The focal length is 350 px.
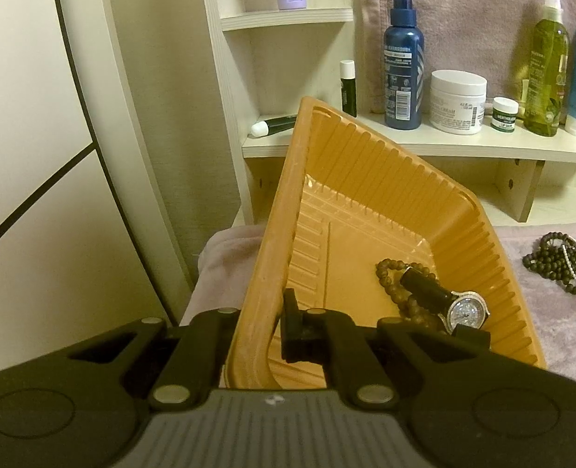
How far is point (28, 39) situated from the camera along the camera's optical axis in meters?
0.25

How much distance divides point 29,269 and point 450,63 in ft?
1.70

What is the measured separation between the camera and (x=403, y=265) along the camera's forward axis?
266 millimetres

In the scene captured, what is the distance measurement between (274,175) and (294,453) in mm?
352

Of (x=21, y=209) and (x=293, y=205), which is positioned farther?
(x=21, y=209)

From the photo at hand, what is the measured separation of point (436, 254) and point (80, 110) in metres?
0.45

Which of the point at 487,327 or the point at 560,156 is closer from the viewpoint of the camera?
the point at 487,327

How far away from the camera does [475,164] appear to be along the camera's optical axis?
40.8cm

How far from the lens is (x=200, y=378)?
0.214 ft

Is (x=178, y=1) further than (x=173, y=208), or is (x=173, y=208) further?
(x=173, y=208)

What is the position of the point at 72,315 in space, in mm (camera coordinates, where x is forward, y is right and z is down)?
(364, -268, 106)

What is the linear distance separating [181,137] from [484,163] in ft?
1.37

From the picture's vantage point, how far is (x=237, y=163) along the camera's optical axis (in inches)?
13.70

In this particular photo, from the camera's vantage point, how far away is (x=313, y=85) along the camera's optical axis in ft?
1.24

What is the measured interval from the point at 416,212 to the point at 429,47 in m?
0.18

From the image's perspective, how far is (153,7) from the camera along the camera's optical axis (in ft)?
1.10

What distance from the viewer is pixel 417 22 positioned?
0.30m

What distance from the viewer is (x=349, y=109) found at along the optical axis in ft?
1.14

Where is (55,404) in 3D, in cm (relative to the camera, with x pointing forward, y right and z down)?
(4.9, -4.4, 3.3)

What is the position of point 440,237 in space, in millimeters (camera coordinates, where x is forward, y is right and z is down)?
(330, 156, 6)

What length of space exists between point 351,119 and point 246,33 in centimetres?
16.6

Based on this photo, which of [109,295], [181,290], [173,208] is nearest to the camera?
[109,295]

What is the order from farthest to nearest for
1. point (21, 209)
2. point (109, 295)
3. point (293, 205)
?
point (109, 295) > point (21, 209) > point (293, 205)
